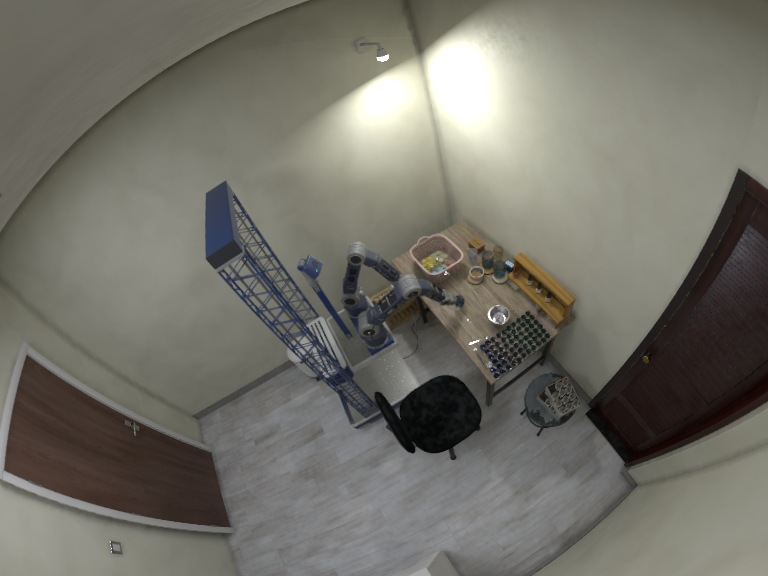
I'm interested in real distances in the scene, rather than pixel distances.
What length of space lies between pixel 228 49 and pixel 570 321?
2.455m

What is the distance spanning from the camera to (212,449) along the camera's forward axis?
255.7cm

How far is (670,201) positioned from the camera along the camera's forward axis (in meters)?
0.793

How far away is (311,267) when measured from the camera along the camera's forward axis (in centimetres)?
146.8

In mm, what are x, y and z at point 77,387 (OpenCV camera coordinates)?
(-2083, 676, 1383)

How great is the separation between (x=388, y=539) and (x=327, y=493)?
1.983 feet

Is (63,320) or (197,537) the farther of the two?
(197,537)

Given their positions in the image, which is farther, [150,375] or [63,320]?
[150,375]

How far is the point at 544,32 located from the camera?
0.848m

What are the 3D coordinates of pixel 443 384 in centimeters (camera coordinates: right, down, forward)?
(38.9, 63.2, 200.5)

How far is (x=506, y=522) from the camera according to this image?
5.491 feet

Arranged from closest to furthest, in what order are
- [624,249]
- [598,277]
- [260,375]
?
1. [624,249]
2. [598,277]
3. [260,375]

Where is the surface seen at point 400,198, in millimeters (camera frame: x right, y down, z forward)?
(123, -669, 2324)

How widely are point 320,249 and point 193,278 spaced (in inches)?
36.95

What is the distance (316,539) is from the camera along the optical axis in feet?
6.181

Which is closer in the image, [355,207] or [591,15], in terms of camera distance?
[591,15]

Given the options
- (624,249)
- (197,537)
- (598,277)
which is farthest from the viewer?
(197,537)

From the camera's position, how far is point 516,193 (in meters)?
1.691

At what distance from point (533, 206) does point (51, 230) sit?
113.26 inches

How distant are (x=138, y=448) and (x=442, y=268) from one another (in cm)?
263.6

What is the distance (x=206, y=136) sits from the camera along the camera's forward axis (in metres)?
1.421

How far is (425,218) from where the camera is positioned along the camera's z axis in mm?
2568

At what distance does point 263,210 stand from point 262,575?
2837 millimetres
